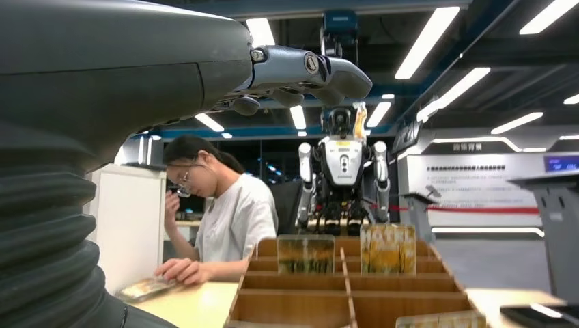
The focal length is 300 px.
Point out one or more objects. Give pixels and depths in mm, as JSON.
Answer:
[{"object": "key cards", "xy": [306, 254], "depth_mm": 302}]

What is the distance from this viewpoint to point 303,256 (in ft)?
0.991

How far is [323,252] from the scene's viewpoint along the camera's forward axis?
0.303m
